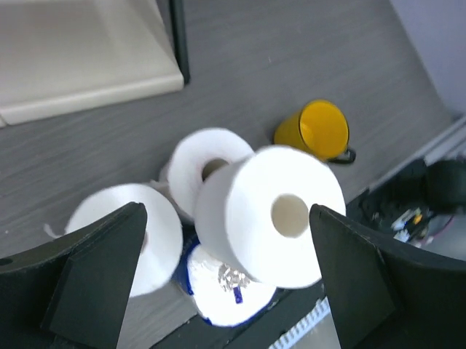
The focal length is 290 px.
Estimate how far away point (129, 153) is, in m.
0.397
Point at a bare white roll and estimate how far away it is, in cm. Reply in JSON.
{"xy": [253, 206], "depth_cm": 21.3}
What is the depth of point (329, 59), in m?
0.546
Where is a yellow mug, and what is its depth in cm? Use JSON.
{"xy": [317, 130], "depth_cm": 47.3}
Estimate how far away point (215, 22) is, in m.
0.475
